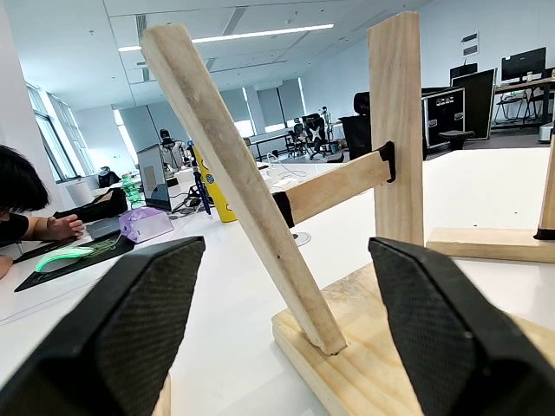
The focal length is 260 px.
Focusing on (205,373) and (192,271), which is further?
(205,373)

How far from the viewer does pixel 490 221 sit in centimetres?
35.0

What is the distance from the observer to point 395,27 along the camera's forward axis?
189mm

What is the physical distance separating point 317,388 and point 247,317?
124 mm

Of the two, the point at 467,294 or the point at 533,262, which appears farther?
the point at 533,262

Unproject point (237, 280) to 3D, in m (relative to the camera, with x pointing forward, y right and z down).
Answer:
(0.364, -0.063, 0.075)

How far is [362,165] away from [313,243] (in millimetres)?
234

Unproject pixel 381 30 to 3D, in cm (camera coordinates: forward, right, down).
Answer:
(19.6, 7.3, -14.6)

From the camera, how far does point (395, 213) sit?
21.6 cm

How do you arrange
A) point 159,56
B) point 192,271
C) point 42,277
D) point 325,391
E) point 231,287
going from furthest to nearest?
point 42,277 > point 231,287 > point 325,391 > point 159,56 > point 192,271

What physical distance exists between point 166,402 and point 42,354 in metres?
0.190

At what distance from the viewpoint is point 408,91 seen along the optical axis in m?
0.194

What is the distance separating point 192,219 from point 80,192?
90.1 centimetres

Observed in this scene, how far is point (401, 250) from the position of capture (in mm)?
75

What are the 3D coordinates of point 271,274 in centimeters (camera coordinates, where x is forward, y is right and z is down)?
(17.9, -0.8, 3.3)

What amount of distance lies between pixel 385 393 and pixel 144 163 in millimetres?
1182

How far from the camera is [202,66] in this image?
127 mm

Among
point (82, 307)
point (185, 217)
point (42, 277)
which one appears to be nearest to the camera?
point (82, 307)

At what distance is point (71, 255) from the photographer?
63.7 cm

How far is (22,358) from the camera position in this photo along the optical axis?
307mm

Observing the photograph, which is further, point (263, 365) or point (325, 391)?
point (263, 365)

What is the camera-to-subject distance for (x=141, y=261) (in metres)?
0.067

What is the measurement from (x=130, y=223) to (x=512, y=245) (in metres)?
0.758
